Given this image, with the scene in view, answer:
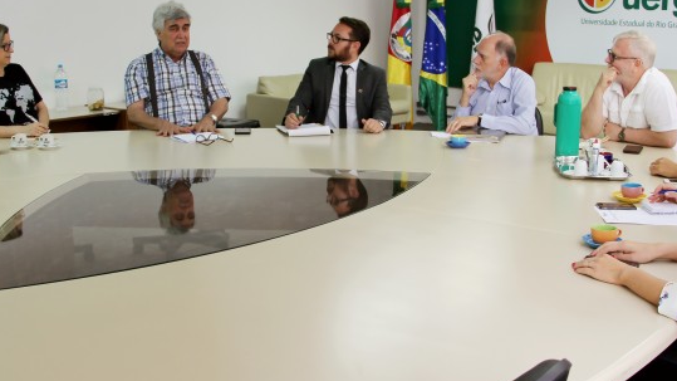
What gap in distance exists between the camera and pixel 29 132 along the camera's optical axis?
3766mm

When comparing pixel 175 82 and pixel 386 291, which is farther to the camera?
pixel 175 82

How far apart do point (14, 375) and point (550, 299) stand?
1.21 metres

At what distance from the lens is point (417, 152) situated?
138 inches

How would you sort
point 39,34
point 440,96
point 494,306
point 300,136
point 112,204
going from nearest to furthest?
point 494,306, point 112,204, point 300,136, point 39,34, point 440,96

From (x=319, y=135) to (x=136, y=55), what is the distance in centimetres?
260

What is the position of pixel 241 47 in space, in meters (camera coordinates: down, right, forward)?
(-1.30, -0.88, 6.83)

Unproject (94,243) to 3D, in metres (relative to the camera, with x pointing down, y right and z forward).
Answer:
(0.16, -0.75, 2.33)

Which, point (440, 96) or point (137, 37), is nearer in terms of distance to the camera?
point (137, 37)

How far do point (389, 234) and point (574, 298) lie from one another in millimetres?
649

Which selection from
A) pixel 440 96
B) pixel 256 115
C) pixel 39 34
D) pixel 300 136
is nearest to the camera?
pixel 300 136

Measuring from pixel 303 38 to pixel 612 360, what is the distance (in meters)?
6.20

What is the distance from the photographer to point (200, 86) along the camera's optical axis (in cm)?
460

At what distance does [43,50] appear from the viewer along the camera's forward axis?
5351mm

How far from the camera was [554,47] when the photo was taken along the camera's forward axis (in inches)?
310

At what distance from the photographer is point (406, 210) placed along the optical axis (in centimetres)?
258

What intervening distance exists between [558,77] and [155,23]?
4.47 m

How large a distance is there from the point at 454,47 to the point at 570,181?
5804 millimetres

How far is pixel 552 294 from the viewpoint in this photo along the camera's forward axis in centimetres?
187

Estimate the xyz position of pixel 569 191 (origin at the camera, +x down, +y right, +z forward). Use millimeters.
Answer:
(4, 861, 2813)

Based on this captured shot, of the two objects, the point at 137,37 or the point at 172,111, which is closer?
the point at 172,111

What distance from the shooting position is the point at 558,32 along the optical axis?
7.81 metres

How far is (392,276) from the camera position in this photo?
6.53 feet
